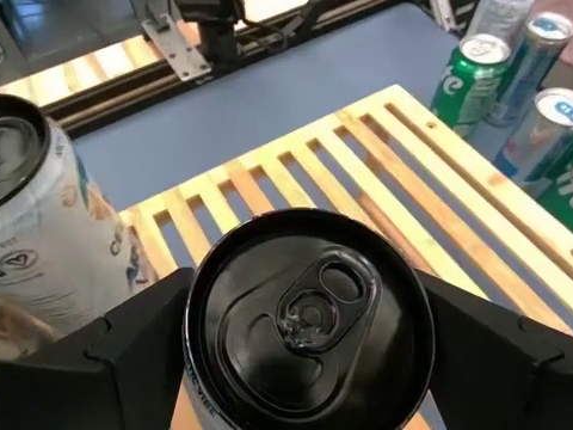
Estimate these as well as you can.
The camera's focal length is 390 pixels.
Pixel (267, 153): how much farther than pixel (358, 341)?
24.1 centimetres.
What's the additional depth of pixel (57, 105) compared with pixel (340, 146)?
29.1 centimetres.
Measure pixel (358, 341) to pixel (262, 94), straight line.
58.7 centimetres.
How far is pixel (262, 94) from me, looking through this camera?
62.7 centimetres.
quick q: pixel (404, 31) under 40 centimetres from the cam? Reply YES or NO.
NO.
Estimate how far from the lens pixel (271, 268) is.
9.4 centimetres.
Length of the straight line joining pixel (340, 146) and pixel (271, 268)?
25.2 centimetres.
